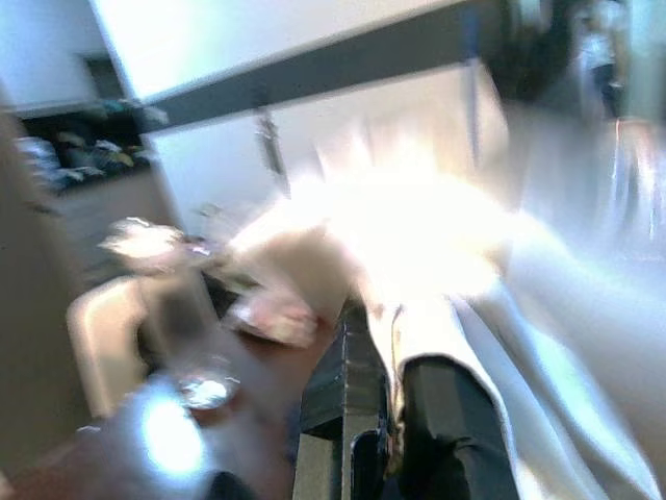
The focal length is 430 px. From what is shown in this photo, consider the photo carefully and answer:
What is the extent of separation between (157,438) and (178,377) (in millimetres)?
75

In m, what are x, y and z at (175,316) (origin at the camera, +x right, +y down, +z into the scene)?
(-0.193, 0.080, 0.502)

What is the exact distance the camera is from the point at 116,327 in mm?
870

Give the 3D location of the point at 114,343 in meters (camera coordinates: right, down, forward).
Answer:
(-0.455, 0.193, 0.861)

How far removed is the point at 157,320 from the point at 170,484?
17.6cm

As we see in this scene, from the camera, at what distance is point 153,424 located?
0.54m

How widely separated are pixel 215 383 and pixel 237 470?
0.431 feet

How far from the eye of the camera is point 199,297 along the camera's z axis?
52.8 cm

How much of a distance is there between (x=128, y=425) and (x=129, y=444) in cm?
3.9

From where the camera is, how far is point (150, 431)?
528 millimetres

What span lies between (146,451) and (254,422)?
5.15 inches

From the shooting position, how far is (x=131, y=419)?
56.0cm

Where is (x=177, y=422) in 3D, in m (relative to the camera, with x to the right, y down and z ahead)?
(-0.203, 0.219, 0.533)

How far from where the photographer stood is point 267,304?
661 millimetres

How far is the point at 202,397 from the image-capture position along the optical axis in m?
0.54

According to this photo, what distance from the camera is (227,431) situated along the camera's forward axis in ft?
1.64

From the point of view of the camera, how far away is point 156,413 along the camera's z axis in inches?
22.05
